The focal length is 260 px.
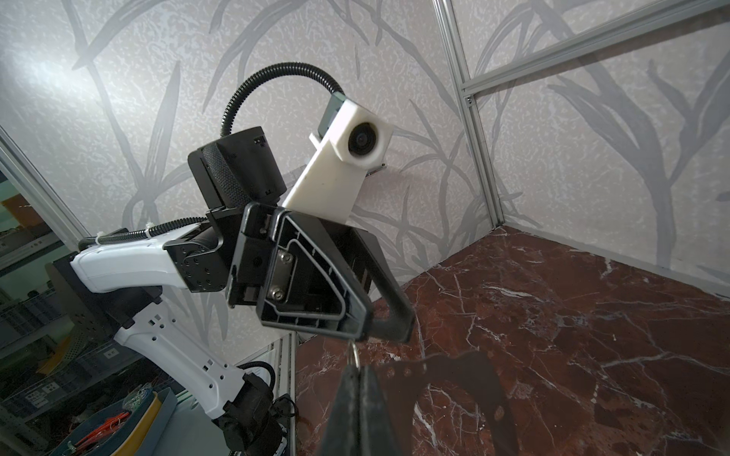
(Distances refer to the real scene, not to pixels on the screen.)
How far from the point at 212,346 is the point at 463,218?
2.800 feet

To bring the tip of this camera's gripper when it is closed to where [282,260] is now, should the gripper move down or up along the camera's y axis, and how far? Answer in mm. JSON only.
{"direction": "up", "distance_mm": 33}

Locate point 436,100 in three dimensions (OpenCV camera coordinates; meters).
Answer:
(0.228, -0.343, 0.726)

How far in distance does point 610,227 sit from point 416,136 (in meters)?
0.479

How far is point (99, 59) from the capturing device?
54.4 centimetres

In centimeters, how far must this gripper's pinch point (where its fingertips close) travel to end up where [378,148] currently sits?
12.8

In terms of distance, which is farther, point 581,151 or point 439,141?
point 439,141

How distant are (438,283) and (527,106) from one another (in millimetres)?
445

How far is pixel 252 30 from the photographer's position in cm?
59.2

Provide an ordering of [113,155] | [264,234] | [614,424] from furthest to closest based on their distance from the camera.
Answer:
[113,155]
[614,424]
[264,234]

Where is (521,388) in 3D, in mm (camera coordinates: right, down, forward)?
(256, 229, 396)

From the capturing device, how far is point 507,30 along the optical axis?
54.7 cm

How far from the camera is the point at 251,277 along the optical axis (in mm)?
166

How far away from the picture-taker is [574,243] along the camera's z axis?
0.604 m

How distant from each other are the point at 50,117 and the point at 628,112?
1.115 meters

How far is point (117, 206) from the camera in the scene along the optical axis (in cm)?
61.6

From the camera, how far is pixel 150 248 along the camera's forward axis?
27.5 cm

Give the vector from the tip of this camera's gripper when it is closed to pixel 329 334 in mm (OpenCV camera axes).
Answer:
(-11, -4, 27)

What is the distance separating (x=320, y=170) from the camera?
0.548 ft

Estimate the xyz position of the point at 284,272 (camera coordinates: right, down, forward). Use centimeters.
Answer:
(-4.3, 2.4, 15.6)

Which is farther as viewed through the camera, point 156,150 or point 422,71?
point 422,71

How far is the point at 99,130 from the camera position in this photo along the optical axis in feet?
1.881

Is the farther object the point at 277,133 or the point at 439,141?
the point at 439,141

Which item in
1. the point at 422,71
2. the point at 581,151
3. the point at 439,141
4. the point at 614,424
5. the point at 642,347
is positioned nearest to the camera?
the point at 614,424

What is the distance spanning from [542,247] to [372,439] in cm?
73.2

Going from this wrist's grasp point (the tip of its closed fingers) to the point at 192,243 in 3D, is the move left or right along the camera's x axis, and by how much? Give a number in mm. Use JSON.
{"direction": "left", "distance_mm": 155}

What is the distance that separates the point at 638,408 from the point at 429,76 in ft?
2.403
